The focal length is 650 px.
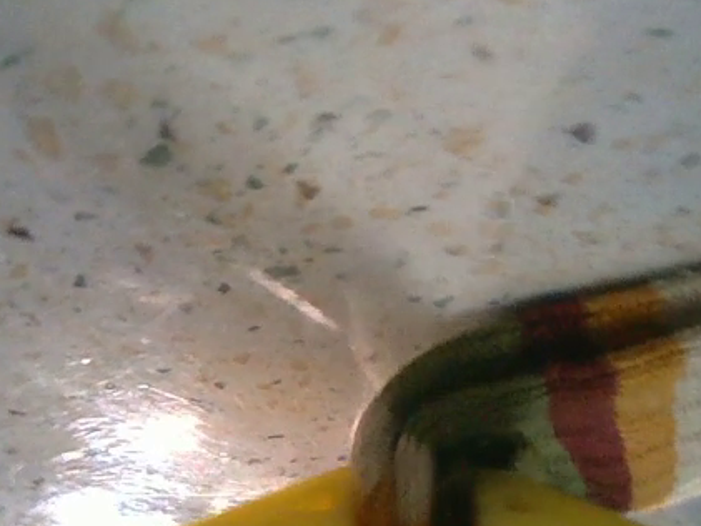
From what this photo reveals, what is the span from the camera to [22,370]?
84 millimetres

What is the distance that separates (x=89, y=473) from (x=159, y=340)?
45 mm

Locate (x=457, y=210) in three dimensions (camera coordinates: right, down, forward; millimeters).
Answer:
(11, -5, 67)

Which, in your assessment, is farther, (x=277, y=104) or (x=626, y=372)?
(x=626, y=372)

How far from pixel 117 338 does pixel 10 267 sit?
0.016m

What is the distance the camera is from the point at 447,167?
2.44 inches

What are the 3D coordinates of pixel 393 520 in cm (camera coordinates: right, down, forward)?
(0.6, 3.3, 8.2)

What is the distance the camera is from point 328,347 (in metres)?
0.087

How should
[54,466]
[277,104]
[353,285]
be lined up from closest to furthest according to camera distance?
[277,104] → [353,285] → [54,466]

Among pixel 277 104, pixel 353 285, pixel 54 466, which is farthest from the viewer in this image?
pixel 54 466

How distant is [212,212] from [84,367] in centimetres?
3.4

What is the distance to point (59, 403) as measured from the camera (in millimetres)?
92

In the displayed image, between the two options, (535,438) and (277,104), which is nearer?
(277,104)

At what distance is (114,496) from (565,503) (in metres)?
0.084

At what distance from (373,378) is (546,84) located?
5.3 cm

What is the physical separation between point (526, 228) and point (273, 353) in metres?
0.037

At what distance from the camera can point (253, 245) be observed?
0.069 metres

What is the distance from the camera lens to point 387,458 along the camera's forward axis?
8.6 cm

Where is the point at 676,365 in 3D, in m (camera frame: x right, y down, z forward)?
(0.045, 0.014, 0.085)

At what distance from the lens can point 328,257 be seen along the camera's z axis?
0.071 m

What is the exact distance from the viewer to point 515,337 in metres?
0.086

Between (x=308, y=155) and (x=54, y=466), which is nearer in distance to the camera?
(x=308, y=155)

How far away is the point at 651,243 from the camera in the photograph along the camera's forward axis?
0.245 ft
